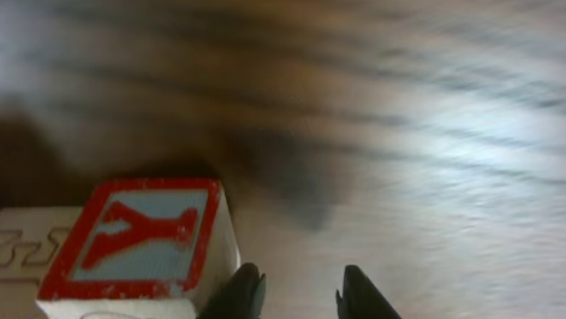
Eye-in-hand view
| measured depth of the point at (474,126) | 79 millimeters |
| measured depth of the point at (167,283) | 75 millimeters |
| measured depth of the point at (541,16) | 63 millimeters |
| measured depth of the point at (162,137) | 85 millimeters |
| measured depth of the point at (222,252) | 93 millimeters |
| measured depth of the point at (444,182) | 90 millimeters |
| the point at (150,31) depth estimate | 69 millimeters |
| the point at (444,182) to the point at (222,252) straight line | 54 millimeters |
